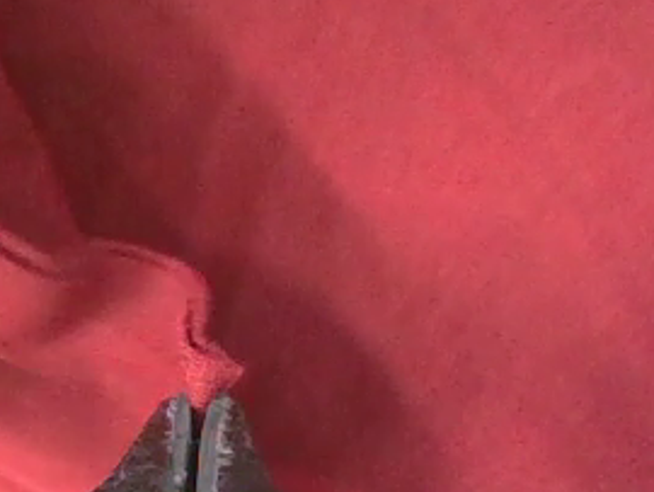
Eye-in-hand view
Report the depth value at pixel column 78, row 190. In inches, please. Reply in plain English.
In camera coordinates, pixel column 78, row 190 has a depth of 9.4 inches.

Pixel column 621, row 301 is how far from pixel column 459, row 76? In inches, please. Reply in plain English.
Measured in 3D, the distance from pixel column 459, row 76 to pixel column 621, row 301 is 2.4 inches.

What distance is there between pixel column 480, row 149 and pixel column 623, row 258? In inches, please. Reply in plain English.
Measured in 3D, the distance from pixel column 480, row 149 to pixel column 623, row 258 is 1.5 inches.

please estimate depth for pixel column 623, row 258
In inches, please. Reply in plain English.
Pixel column 623, row 258 sits 8.4 inches from the camera.

Work out how far pixel column 582, row 221 is from the camera's viewpoint. In inches, please. Reply in plain English.
The distance between the lens and pixel column 582, row 221 is 8.4 inches.

